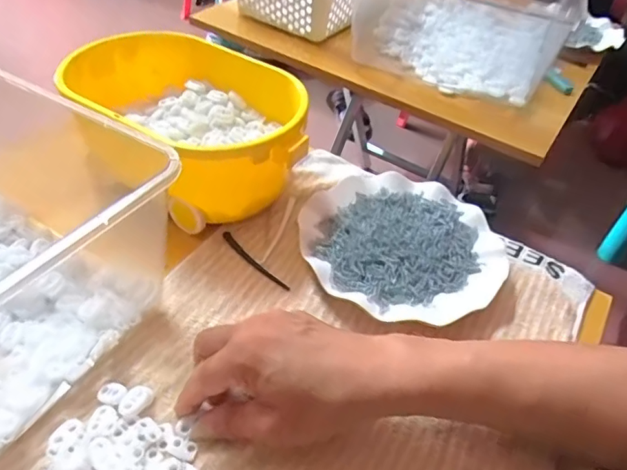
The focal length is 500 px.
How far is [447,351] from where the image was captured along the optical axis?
31.0 cm

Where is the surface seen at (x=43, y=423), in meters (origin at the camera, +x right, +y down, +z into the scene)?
(-0.178, 0.124, 0.331)

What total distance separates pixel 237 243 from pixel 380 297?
14.3 cm

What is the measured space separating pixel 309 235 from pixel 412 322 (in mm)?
121

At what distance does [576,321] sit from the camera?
1.447 feet

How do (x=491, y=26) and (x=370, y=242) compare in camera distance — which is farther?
(x=491, y=26)

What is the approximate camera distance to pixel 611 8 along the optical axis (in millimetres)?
1302

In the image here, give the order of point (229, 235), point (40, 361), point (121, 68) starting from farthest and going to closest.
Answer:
point (121, 68), point (229, 235), point (40, 361)

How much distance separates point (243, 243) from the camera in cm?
46.7

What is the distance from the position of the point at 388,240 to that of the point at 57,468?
0.306 metres

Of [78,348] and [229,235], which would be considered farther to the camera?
[229,235]

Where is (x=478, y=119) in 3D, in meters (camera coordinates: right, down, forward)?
(0.241, -0.169, 0.736)

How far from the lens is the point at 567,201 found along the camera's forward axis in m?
1.430

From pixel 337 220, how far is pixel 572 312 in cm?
22.5

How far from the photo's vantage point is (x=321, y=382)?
29.6 centimetres

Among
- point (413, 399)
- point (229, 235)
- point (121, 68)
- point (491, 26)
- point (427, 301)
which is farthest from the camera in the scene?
point (491, 26)

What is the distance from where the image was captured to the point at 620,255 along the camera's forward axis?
1.217 m

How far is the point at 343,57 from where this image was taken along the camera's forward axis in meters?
0.744

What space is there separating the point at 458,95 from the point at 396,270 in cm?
38.8

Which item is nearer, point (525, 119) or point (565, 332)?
point (565, 332)

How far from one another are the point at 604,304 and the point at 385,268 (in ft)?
0.720

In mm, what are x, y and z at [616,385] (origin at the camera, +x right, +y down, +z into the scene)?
(180, 89, 299)

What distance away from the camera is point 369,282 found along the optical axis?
42.0 centimetres
